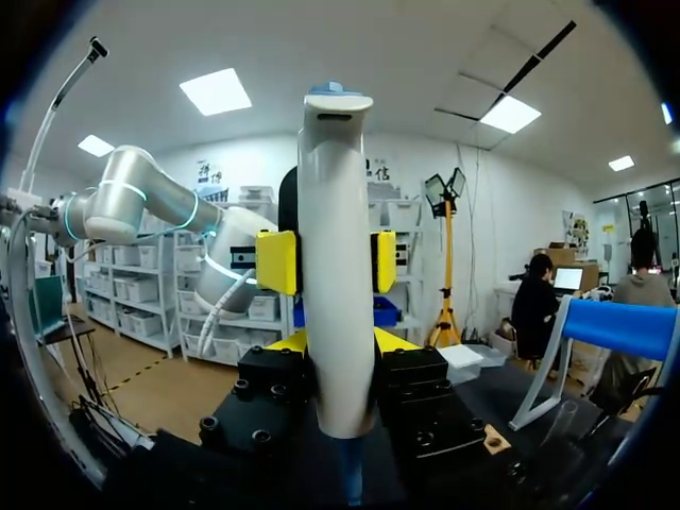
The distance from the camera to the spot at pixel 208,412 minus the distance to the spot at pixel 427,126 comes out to -1.19 m.
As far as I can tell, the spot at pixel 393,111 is 2.00 m from the camera.
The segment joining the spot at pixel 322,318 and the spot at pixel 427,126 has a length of 2.79 m.
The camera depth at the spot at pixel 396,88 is 1.64 m.
